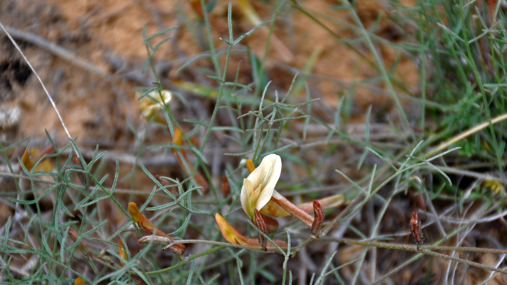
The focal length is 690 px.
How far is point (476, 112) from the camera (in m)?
0.273
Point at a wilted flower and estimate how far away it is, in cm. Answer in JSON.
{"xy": [241, 238], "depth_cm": 22.3}
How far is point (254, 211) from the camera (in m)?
0.218
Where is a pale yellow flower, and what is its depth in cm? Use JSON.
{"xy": [260, 184], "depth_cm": 21.8}
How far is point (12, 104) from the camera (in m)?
0.309
